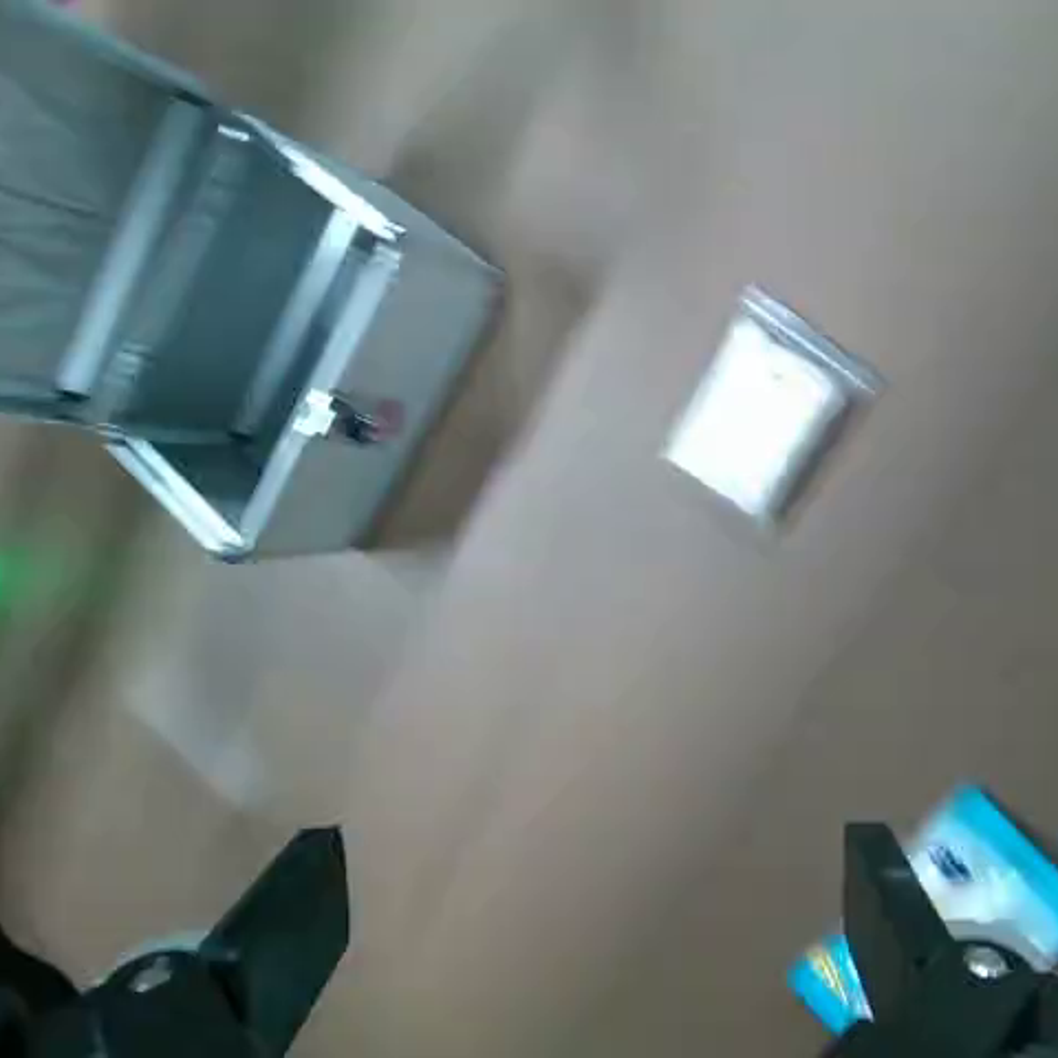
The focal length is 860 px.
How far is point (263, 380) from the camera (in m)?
0.680
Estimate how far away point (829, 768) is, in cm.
52.9
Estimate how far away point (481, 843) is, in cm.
63.6
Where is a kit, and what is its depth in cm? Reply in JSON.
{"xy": [250, 389], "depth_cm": 67.9}
